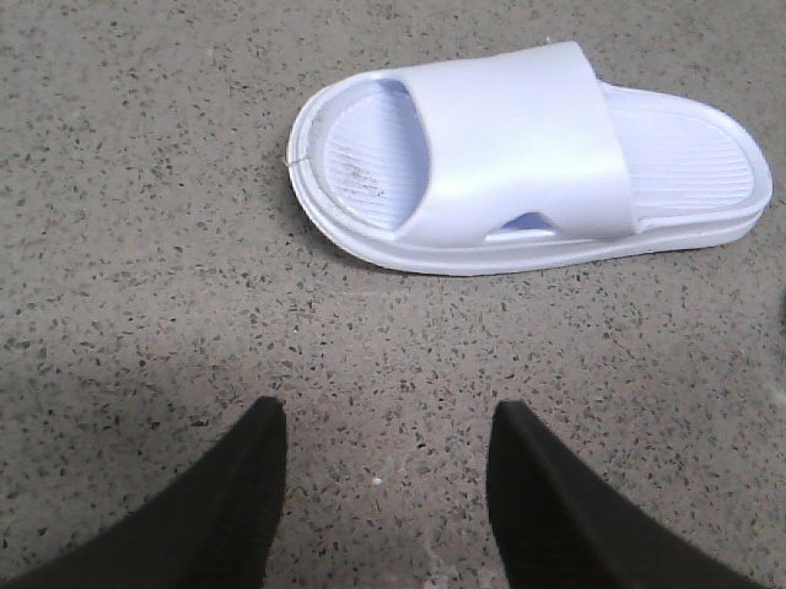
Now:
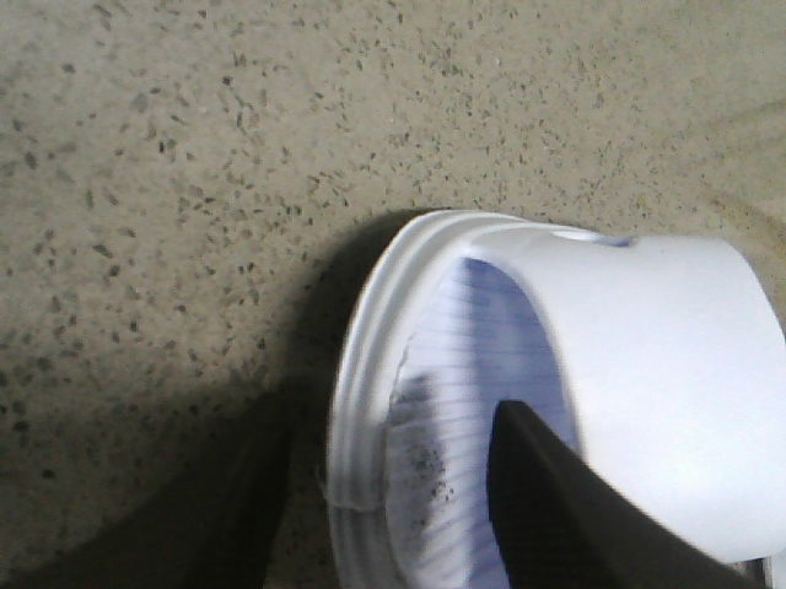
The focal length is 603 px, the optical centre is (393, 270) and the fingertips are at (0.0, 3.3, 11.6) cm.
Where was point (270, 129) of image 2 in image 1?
[274, 56]
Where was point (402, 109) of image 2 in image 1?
[357, 39]
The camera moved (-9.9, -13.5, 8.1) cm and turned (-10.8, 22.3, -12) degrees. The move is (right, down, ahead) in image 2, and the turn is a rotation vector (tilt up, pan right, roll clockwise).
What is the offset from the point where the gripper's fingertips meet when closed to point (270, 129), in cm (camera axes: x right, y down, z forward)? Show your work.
Match in image 1: (274, 56)
Lens distortion: small
With the camera's turn undone = (274, 56) rotated by (10.8, -22.3, 12) degrees = (46, -190)
Disparity in y = -190 - 129 = -319 px
Pixels from centre = -190 - 270 = -460 px
Depth = (focal length * move down - pixels from centre * move ahead) / disparity = (603 * (-13.5) - (-460) * 8.1) / (-319) = (-8140.5 - (-3726)) / (-319) = -4414.5 / (-319) = 13.8 cm
Right of the camera = (x - centre x) * depth / focal length = (270 - 393) * 13.8 / 603 = -2.8 cm
Down from the camera = (y - centre y) * depth / focal length = (129 - 270) * 13.8 / 603 = -3.2 cm
Offset = (right, down, depth) - fingertips = (-2.8, -3.2, 13.8) - (0.0, 3.3, 11.6) = (-2.8, -6.5, 2.2) cm
Between the fingers? no
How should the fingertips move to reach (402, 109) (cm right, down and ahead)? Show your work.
Match in image 1: (357, 39)
Lens distortion: small
With the camera's turn undone = (357, 39) rotated by (10.8, -22.3, 12) degrees = (162, -165)
Disparity in y = -165 - 109 = -274 px
Pixels from centre = -165 - 270 = -435 px
Depth = (focal length * move down - pixels from centre * move ahead) / disparity = (603 * (-13.5) - (-435) * 8.1) / (-274) = (-8140.5 - (-3523.5)) / (-274) = -4617 / (-274) = 16.9 cm
Right of the camera = (x - centre x) * depth / focal length = (402 - 393) * 16.9 / 603 = 0.3 cm
Down from the camera = (y - centre y) * depth / focal length = (109 - 270) * 16.9 / 603 = -4.5 cm
Offset = (right, down, depth) - fingertips = (0.3, -4.5, 16.9) - (0.0, 3.3, 11.6) = (0.3, -7.8, 5.3) cm
Between the fingers? no
